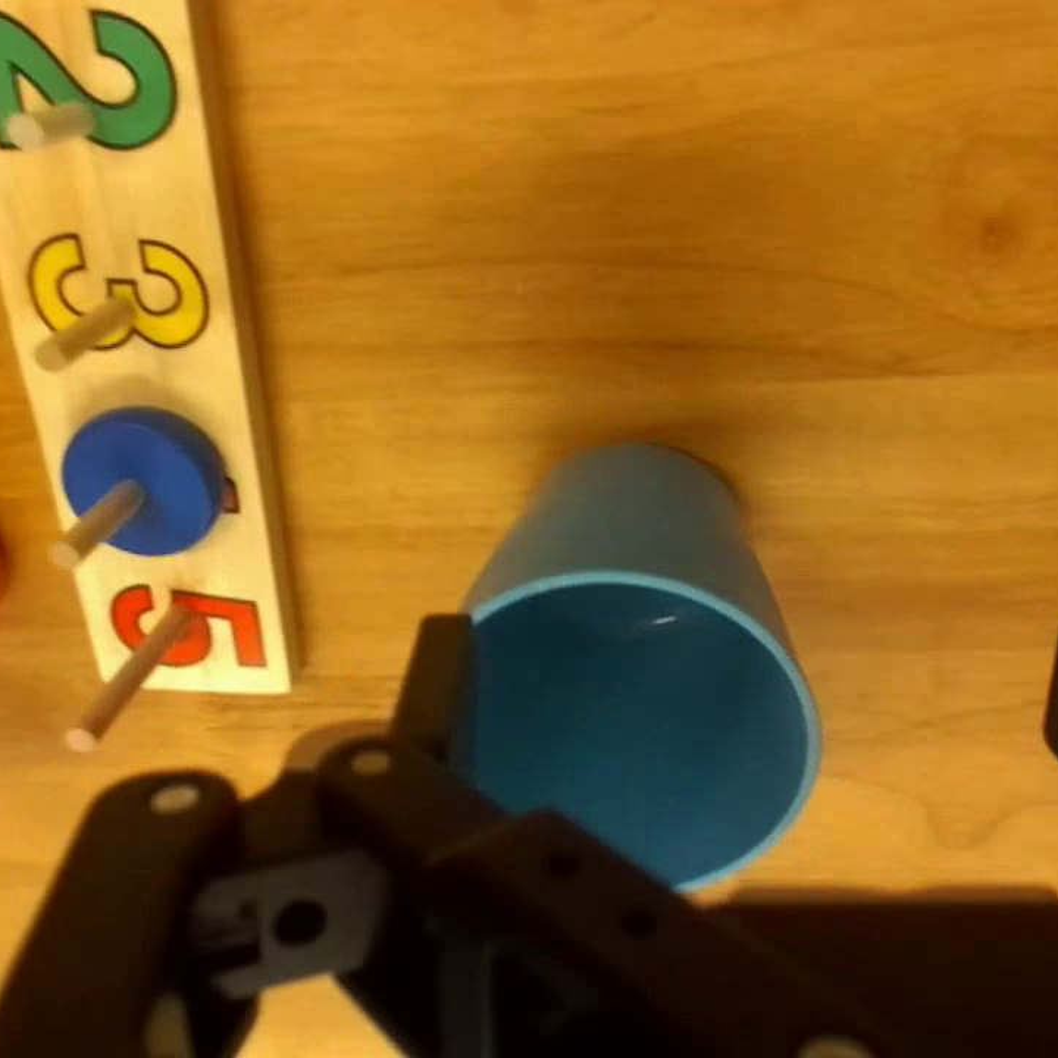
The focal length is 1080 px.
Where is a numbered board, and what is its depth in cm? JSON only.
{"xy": [108, 215], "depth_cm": 24.0}
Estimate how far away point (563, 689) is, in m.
0.251
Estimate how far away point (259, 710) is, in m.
0.320
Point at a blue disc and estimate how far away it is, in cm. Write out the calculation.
Position in the image: (140, 445)
Endpoints: (87, 423), (205, 536)
Size in the image = √((205 − 87)² + (536 − 423)²) = 163 px
Physical size ≈ 3.7 cm
Distance from the camera = focal length × physical size / size in the image = 1080 × 3.7 / 163 = 24.5 cm
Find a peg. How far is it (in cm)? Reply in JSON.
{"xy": [172, 626], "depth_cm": 28.1}
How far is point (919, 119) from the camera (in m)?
0.227
